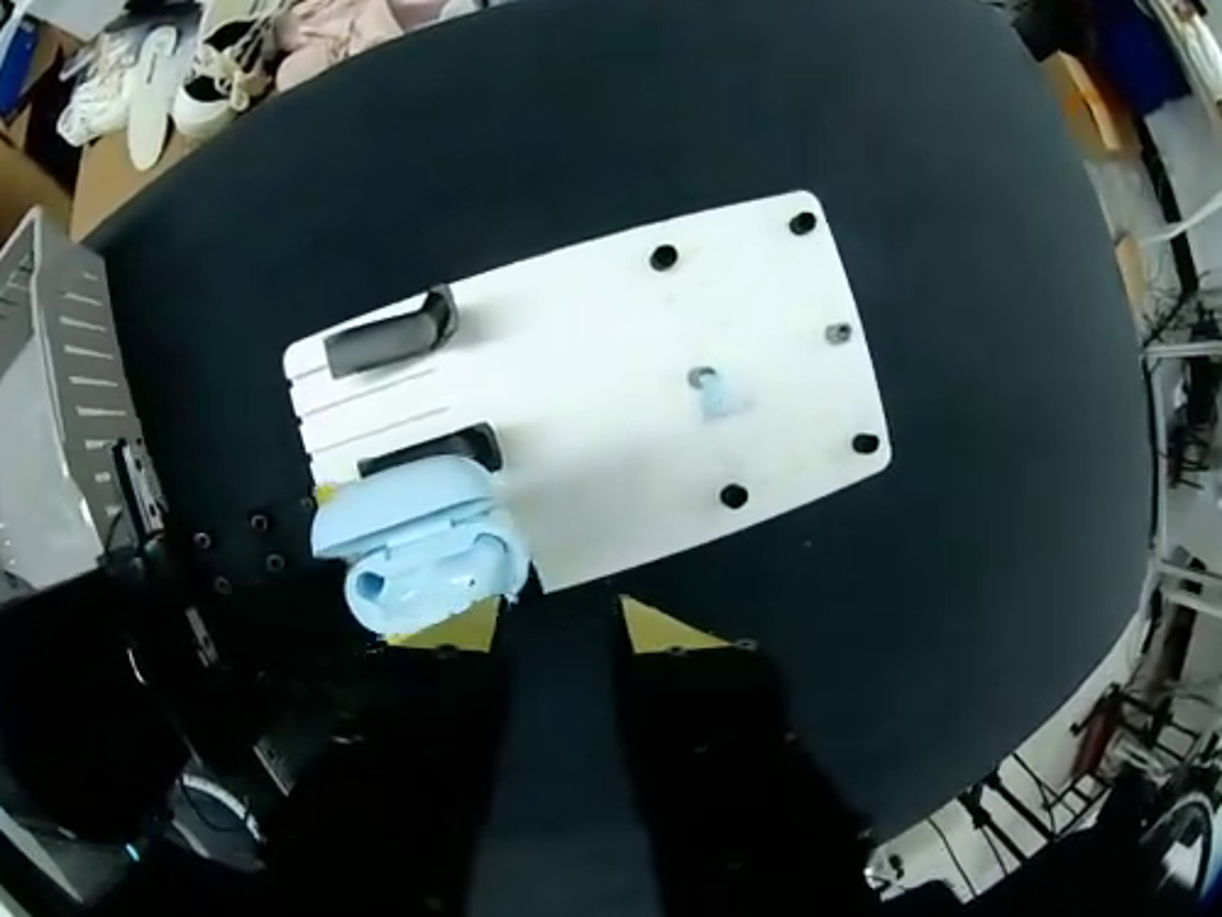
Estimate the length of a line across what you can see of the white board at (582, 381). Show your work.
Real span ≈ 15.7 cm
Edges: (544, 257), (638, 563)
Span in pixels = √((638 − 544)² + (563 − 257)²) = 320 px
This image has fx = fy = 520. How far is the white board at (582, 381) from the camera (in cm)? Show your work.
Depth = focal length × real span / span in pixels = 520 × 15.7 / 320 = 25.5 cm
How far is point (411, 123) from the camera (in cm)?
25.0
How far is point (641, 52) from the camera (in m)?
0.249
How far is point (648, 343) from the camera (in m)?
0.242
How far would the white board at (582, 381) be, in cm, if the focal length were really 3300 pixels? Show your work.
Depth = focal length × real span / span in pixels = 3300 × 15.7 / 320 = 161.9 cm
